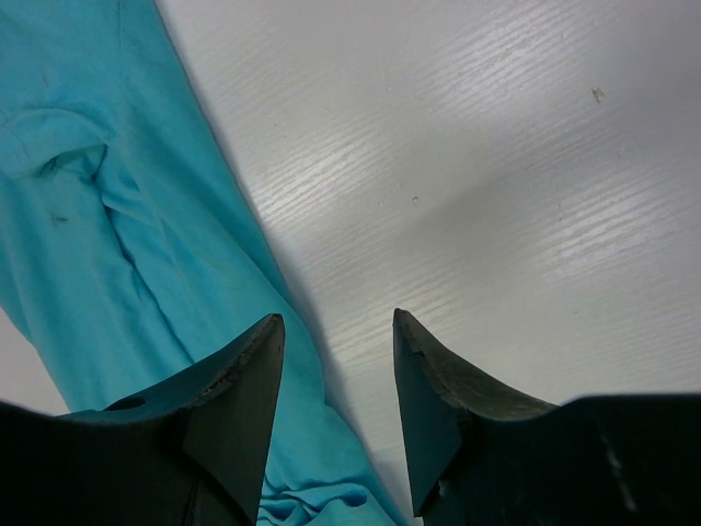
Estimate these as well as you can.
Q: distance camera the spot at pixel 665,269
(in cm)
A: About 20.3 centimetres.
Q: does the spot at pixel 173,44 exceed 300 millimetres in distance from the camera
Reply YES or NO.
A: NO.
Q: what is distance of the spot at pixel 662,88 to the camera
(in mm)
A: About 182 millimetres.
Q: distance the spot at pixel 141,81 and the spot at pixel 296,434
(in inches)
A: About 8.6 inches.
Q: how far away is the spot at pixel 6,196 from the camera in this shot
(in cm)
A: About 26.5 centimetres.
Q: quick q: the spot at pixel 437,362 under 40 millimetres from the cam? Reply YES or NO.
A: NO.
